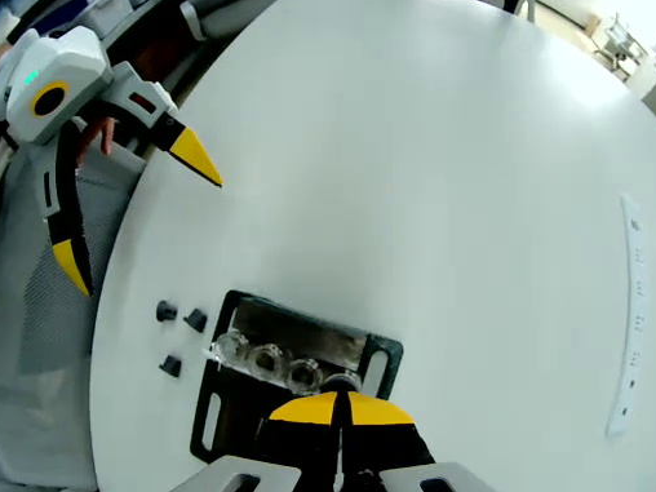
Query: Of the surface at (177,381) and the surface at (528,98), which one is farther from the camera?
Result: surface at (528,98)
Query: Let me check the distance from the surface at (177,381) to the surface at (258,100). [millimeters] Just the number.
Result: 290
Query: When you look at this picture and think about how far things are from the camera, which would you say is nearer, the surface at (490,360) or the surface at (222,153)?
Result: surface at (490,360)
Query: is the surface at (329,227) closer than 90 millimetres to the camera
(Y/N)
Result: N.
